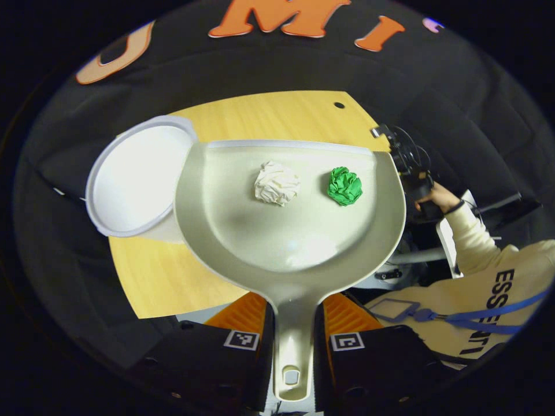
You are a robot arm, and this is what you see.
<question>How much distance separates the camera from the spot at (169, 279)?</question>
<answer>426 mm</answer>
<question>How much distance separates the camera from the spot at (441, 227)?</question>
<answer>513 mm</answer>
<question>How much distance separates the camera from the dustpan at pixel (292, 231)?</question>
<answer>156 mm</answer>
